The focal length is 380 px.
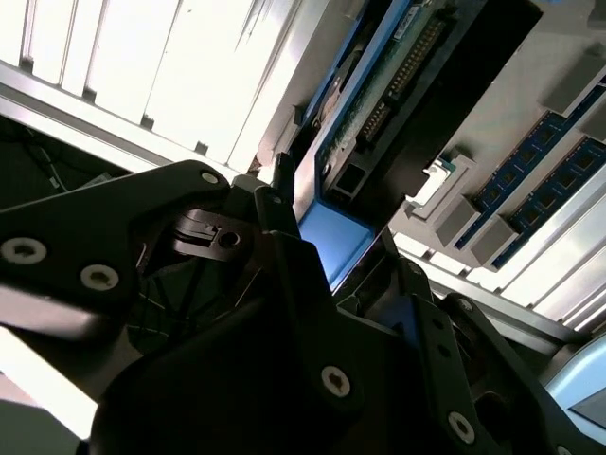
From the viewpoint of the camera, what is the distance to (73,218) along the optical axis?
7.2 centimetres

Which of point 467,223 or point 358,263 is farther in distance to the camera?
point 467,223

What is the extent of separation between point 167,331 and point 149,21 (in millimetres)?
1429

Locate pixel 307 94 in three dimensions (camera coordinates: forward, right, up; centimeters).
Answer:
(24.4, 0.4, 8.6)

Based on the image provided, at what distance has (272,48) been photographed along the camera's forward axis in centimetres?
23.3

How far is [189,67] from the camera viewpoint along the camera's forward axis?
0.24 m

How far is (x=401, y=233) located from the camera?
0.30 meters

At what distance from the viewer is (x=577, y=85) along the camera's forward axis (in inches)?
8.69

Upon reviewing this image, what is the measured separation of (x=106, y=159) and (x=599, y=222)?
0.38 m

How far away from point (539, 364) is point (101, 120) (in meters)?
0.45

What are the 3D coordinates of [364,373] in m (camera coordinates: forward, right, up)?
(0.078, 0.013, -0.031)

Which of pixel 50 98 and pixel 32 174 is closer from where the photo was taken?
pixel 50 98

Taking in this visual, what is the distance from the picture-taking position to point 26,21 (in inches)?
8.88

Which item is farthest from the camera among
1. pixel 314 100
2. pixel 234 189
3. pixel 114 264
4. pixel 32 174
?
pixel 32 174

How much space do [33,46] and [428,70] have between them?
0.834 feet

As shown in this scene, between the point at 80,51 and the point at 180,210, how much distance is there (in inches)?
8.19

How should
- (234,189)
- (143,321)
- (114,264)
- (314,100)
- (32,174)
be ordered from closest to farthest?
1. (114,264)
2. (234,189)
3. (314,100)
4. (32,174)
5. (143,321)

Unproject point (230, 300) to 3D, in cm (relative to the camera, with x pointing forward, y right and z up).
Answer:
(9.9, -1.9, -2.0)

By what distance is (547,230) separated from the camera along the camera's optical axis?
0.30m

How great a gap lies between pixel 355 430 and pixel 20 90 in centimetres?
29.4

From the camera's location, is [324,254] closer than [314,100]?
Yes

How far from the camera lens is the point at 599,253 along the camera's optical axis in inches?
12.22

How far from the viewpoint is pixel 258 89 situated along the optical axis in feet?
0.81
